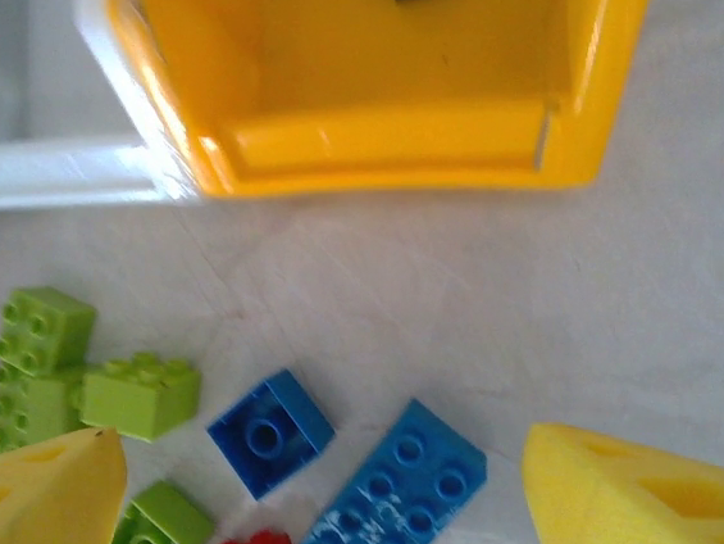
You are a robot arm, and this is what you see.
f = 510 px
Which side of the blue lego at column 409, row 490 is the midpoint between the blue lego at column 409, row 490 and the lime green brick at column 141, row 395, right or left?
A) right B) left
-> B
Which direction, left or right, should a viewer glance to move from the lime green brick at column 141, row 395 over to the blue lego at column 409, row 490 in this picture?
A) left B) right
-> B
Viewing this photo on a small screen that starts at the top and scrolls down, which of the lime green brick at column 141, row 395 or the blue lego at column 409, row 490 comes into view last?
A) the blue lego B) the lime green brick
-> A
